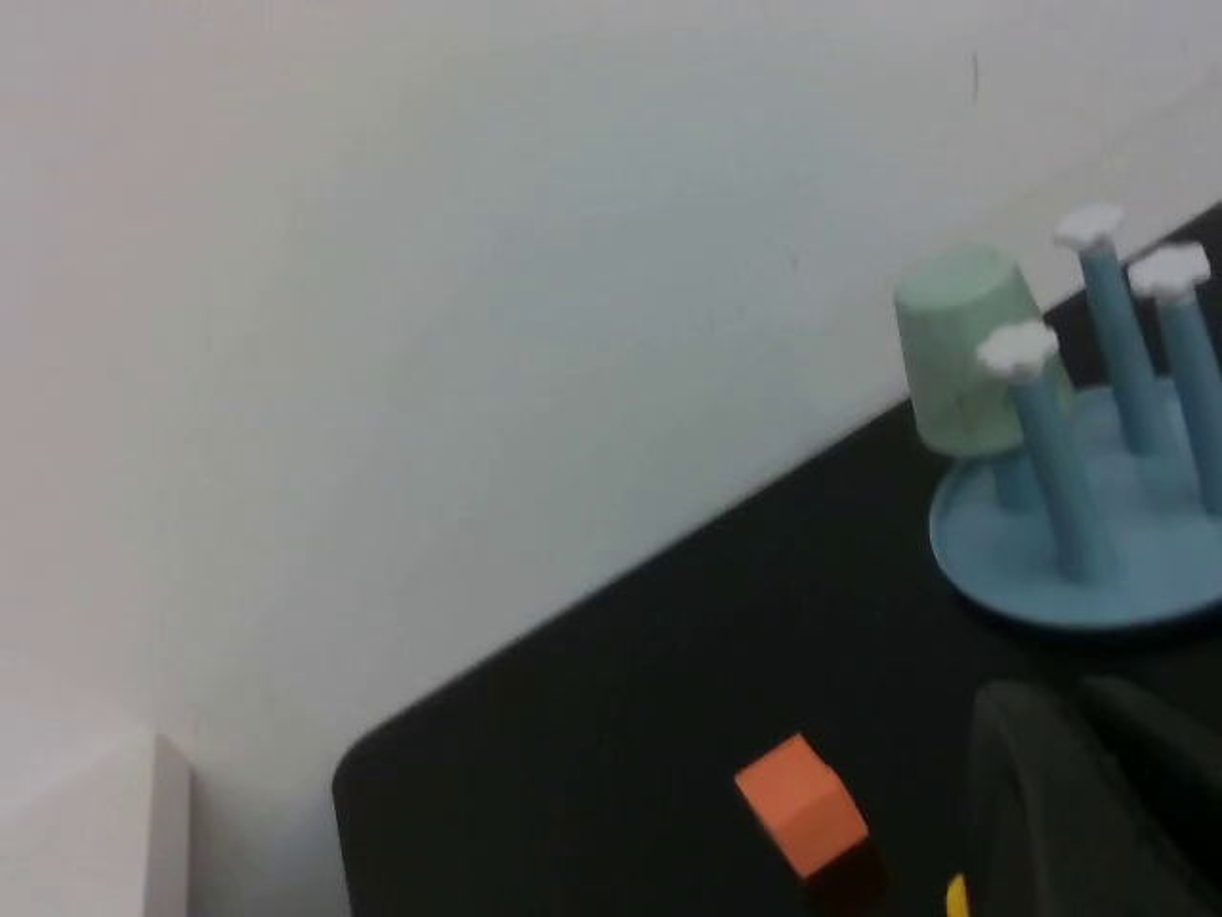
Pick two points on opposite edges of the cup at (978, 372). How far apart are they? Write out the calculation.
True span ≈ 11.2 cm
Edges: (957, 246), (992, 455)
Apparent span = √((992 - 957)² + (455 - 246)²) = 212 px
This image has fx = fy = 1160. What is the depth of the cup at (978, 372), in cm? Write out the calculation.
Distance = focal length × true span / apparent span = 1160 × 11.2 / 212 = 61.3 cm
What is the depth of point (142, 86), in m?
0.584
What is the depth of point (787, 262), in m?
0.752
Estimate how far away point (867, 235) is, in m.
0.762
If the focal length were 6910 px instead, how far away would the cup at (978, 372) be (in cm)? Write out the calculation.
Distance = focal length × true span / apparent span = 6910 × 11.2 / 212 = 365.1 cm
